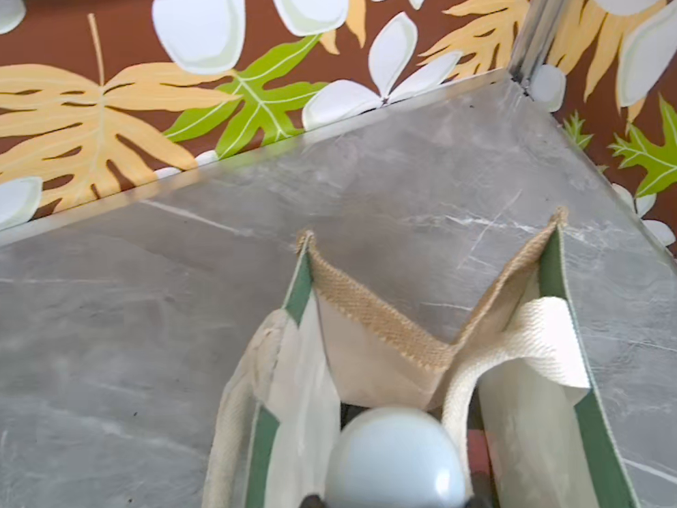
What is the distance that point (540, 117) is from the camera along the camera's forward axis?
58.6cm

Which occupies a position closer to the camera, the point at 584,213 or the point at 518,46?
the point at 584,213

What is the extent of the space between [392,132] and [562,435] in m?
0.422

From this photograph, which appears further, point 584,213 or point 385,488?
point 584,213

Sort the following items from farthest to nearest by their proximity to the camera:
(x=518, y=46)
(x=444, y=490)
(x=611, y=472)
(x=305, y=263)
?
1. (x=518, y=46)
2. (x=305, y=263)
3. (x=611, y=472)
4. (x=444, y=490)

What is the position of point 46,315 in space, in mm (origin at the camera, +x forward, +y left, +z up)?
(450, 260, -53)

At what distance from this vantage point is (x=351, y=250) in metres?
0.486

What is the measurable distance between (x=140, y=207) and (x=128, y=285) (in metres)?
0.086

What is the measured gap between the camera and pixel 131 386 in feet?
1.371

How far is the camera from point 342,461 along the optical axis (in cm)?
8.8

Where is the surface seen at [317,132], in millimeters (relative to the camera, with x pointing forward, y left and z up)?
(576, 21, 139)

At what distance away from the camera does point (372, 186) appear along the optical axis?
52.7 cm

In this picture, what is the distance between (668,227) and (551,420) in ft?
1.470

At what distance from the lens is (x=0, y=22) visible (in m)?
0.378

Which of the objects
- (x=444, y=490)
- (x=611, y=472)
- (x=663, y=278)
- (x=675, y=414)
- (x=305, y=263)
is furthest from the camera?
(x=663, y=278)

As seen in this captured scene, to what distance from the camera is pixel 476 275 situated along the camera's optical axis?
47.2cm

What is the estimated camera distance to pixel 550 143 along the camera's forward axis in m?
0.565

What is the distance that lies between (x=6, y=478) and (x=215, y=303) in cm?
19.6

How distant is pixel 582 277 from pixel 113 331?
470 millimetres

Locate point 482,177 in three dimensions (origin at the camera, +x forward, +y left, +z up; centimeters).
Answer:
(53.6, -17.6, 8.5)

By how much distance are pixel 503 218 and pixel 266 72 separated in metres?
0.299

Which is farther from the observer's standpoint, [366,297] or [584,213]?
[584,213]

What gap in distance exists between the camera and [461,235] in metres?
0.496
